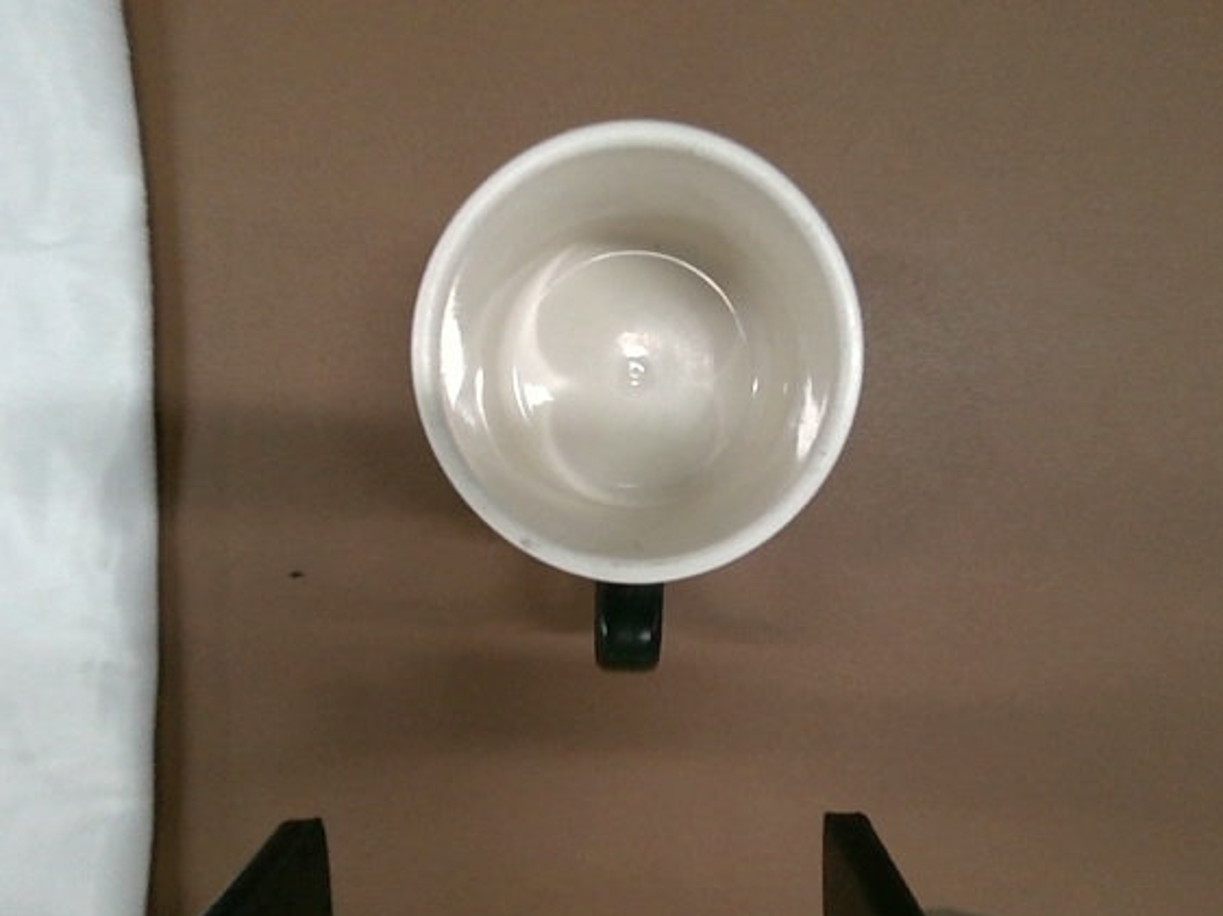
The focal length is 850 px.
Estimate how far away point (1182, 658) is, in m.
0.272
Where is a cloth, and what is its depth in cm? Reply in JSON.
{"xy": [44, 488], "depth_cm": 26.4}
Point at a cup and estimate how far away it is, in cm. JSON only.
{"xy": [638, 336], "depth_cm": 24.7}
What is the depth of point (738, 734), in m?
0.279
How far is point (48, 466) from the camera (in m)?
0.263
